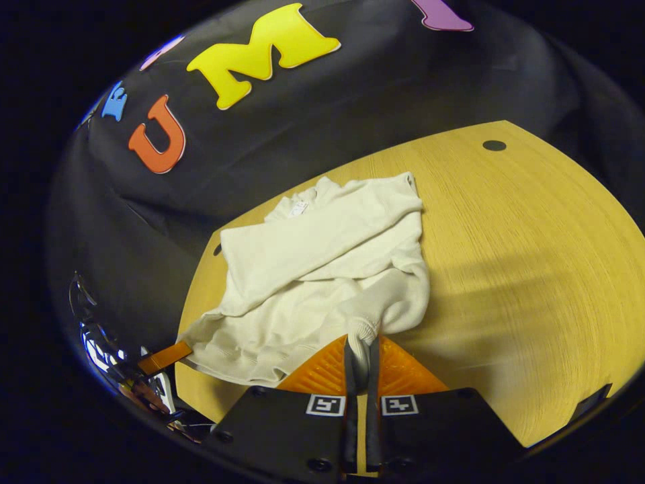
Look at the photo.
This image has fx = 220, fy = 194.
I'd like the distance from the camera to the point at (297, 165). 59 cm
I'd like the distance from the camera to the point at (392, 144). 51 cm
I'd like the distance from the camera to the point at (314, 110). 45 cm
